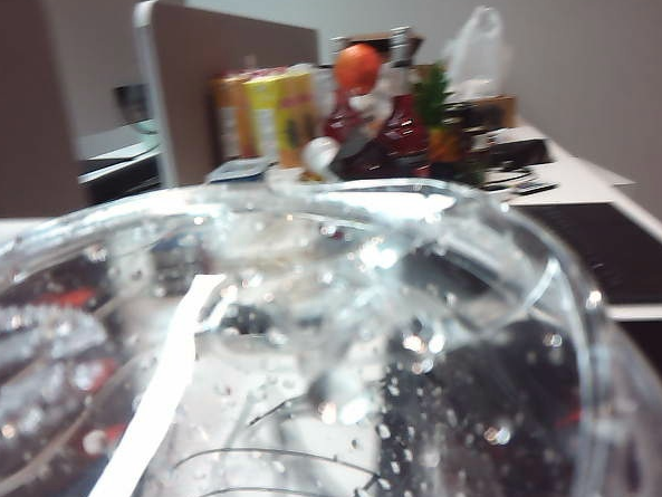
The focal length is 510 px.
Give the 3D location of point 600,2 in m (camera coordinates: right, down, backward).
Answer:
(0.856, -0.782, -1.601)

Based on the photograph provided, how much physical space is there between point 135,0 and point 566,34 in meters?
1.308

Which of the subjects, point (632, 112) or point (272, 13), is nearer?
point (272, 13)

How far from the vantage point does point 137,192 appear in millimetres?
1166

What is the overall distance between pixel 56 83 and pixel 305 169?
0.408 m

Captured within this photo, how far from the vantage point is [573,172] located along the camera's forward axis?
3.109ft

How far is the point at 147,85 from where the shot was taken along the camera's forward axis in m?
0.712

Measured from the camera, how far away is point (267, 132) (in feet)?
2.685

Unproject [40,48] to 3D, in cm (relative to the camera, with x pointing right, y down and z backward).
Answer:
(-27.9, -19.2, -49.2)

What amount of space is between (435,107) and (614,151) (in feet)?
3.983

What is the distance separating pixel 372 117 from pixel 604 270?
45.0 centimetres

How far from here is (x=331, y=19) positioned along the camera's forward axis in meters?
1.582

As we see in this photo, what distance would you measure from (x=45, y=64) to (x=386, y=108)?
47.7 centimetres

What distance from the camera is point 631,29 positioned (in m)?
1.633

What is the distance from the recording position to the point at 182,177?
0.778 m

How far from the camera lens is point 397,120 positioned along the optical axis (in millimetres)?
777

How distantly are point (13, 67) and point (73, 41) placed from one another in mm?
522

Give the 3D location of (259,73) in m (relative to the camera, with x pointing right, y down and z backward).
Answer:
(-0.123, -0.303, -0.878)

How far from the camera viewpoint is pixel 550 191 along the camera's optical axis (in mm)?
839

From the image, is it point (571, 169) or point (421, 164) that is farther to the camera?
point (571, 169)

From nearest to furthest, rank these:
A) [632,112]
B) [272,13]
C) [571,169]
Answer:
[571,169]
[272,13]
[632,112]

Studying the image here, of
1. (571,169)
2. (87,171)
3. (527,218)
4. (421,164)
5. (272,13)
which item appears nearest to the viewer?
(527,218)

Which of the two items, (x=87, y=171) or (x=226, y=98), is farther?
(x=87, y=171)
